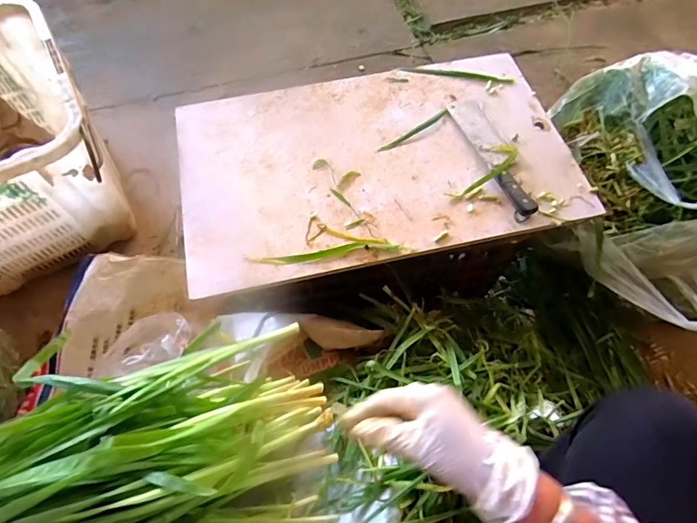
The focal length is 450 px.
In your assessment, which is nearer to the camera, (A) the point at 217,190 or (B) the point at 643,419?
(B) the point at 643,419

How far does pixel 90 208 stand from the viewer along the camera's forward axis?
926mm

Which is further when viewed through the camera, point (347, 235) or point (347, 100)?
point (347, 100)

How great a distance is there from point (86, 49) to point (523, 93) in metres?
1.315

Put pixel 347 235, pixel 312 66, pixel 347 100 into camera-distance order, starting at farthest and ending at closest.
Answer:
pixel 312 66
pixel 347 100
pixel 347 235

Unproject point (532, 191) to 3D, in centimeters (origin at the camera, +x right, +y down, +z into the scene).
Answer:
(30.7, -11.6, 74.9)

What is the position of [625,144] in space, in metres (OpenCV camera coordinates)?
(0.557, -0.236, 0.903)

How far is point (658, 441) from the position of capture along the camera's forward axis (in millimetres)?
481

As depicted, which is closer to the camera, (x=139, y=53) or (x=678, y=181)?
(x=678, y=181)

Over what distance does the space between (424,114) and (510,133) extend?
0.529 ft

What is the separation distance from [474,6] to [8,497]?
184.6 cm

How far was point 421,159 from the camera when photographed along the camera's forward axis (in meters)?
0.789

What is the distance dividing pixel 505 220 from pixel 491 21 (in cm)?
116.7

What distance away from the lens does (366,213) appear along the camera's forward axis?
730 millimetres

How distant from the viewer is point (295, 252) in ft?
2.305

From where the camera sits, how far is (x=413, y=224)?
72.5 cm

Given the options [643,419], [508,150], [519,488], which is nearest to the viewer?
[519,488]

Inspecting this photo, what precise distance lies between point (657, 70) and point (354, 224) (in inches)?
28.30

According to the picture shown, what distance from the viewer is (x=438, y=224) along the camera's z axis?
28.48 inches

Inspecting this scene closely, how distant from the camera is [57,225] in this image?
3.018 feet

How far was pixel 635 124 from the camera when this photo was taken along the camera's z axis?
0.896 metres

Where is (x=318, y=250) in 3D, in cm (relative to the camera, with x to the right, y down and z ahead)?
(-4.7, -1.8, 70.1)

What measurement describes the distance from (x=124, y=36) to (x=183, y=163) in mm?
927
